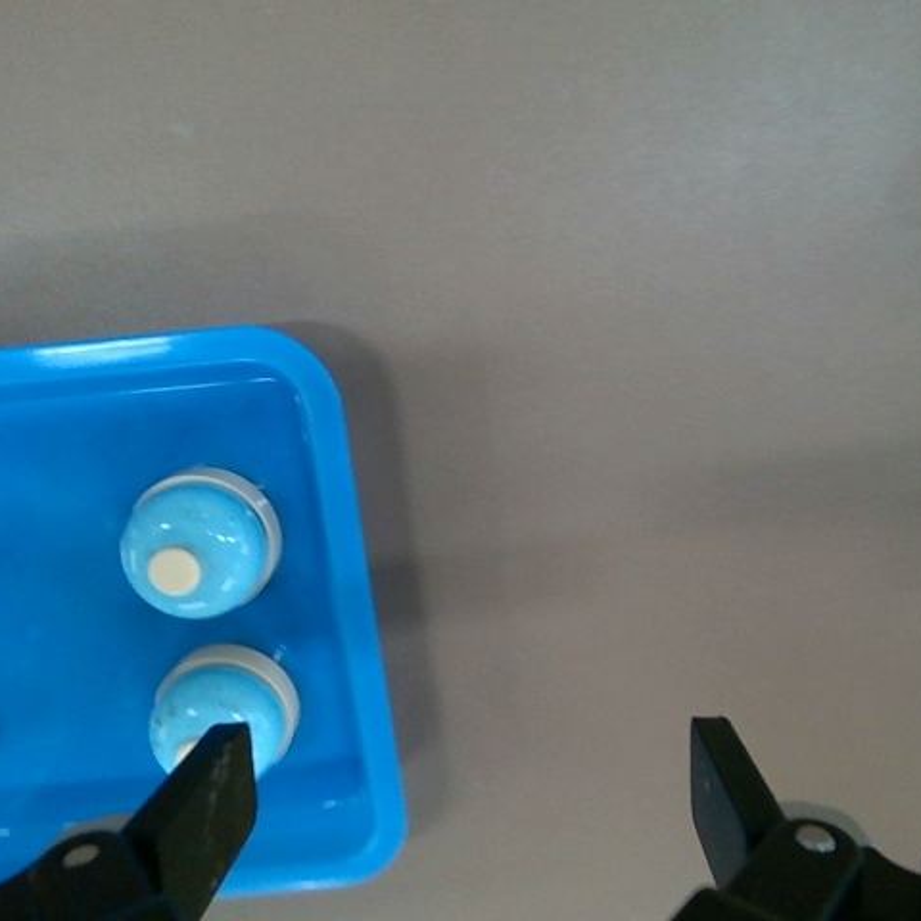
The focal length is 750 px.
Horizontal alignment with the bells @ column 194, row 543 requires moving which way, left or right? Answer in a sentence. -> To line up with the bells @ column 194, row 543, the gripper must shift left.
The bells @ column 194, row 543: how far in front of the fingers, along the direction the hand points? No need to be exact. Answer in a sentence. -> Projected onto the approach axis, the distance from the fingertips to the bells @ column 194, row 543 comes to 5 in.
